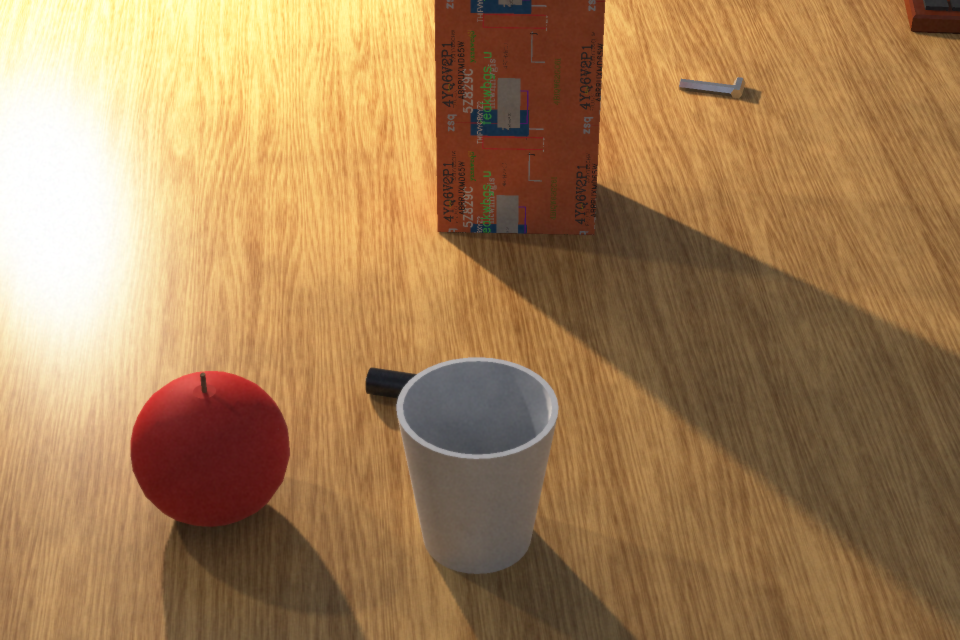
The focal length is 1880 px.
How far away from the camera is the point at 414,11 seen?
1.36 metres

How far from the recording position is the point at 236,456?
34.40 inches

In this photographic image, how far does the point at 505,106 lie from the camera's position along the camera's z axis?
1.07 meters

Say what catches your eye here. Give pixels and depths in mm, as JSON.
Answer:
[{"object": "cup", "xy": [477, 490], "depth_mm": 847}]

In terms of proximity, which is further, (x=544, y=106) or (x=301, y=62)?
(x=301, y=62)

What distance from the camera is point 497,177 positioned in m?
1.10

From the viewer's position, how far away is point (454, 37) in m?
1.05

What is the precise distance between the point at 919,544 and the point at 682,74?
1.555ft

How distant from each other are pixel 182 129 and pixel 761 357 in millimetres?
424

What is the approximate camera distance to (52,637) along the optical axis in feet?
2.80

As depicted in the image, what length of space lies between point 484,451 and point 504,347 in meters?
0.13

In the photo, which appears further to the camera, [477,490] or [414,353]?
[414,353]

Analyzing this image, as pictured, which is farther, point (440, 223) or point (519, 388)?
point (440, 223)

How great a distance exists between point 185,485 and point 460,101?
0.31m

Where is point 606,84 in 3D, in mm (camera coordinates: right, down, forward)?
(86, -159, 1272)

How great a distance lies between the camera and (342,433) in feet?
3.19

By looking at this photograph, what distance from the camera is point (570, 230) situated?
1.12m

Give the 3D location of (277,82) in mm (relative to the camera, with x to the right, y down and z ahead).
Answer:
(-137, -161, 1273)
